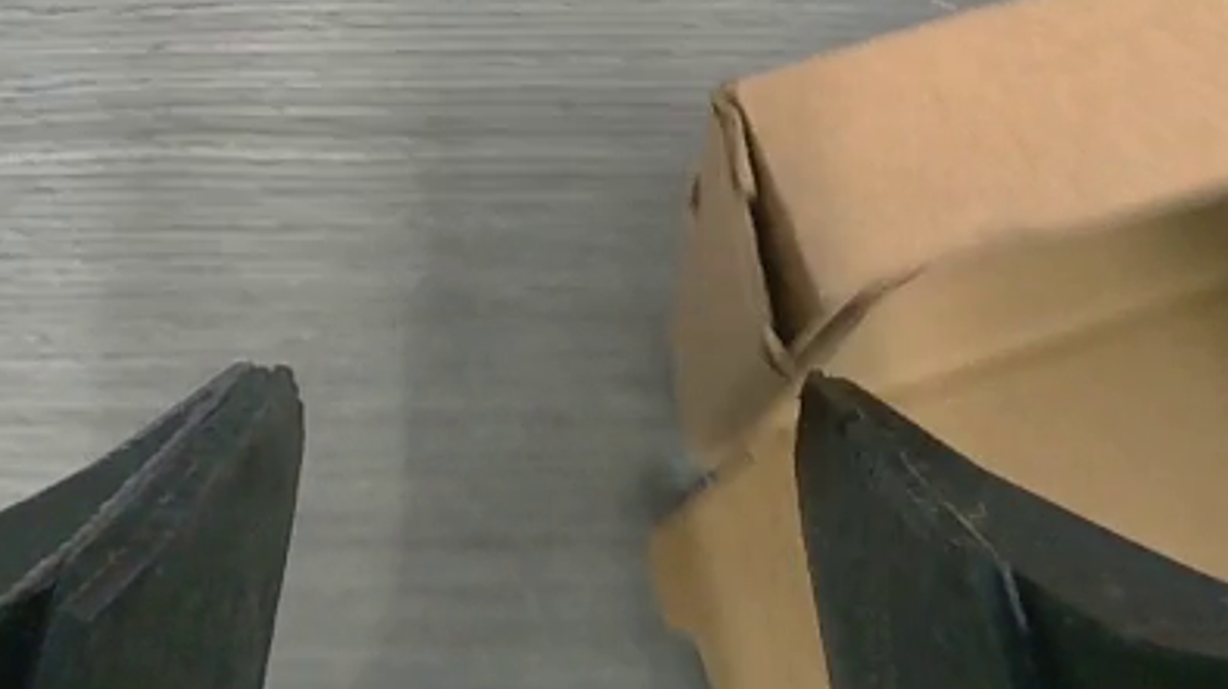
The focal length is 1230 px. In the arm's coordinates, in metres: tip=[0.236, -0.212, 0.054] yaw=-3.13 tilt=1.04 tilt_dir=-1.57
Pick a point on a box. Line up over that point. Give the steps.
Box: at (1023, 213)
Going straight down, the gripper lands at: (540, 418)
Offset right in the image ≈ 0.044 m
Offset up in the image ≈ 0.017 m
Image right, in the arm's axes = (cos(yaw), sin(yaw)) = (cos(-3.13), sin(-3.13)) = (-1.000, -0.012)
Image up, in the arm's axes = (-sin(yaw), cos(yaw)) = (0.012, -1.000)
Move = offset right × image right + offset up × image up = 0.044 × (-1.000, -0.012) + 0.017 × (0.012, -1.000) = (-0.044, -0.018) m
Goal = tip + move = (0.236, -0.212) + (-0.044, -0.018) = (0.192, -0.230) m
Length of the move = √((-0.044)² + (-0.018)²) = 0.048 m
Lined up already (within 0.02 m)? 0.048 ≥ 0.02, so no
